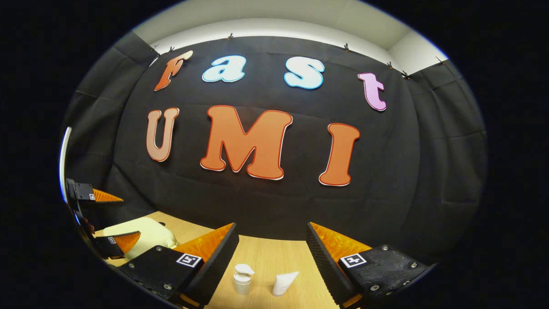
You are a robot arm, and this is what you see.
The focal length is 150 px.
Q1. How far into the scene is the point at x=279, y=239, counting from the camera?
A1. approx. 62.1 cm

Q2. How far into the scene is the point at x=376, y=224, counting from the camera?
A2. approx. 59.7 cm

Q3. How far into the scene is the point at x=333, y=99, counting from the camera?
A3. approx. 58.7 cm

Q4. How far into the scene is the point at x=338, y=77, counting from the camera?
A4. approx. 58.5 cm

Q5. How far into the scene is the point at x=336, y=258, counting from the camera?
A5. approx. 6.7 cm

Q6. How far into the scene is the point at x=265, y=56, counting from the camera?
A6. approx. 58.3 cm

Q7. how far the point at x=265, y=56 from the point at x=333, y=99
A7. approx. 42.1 cm

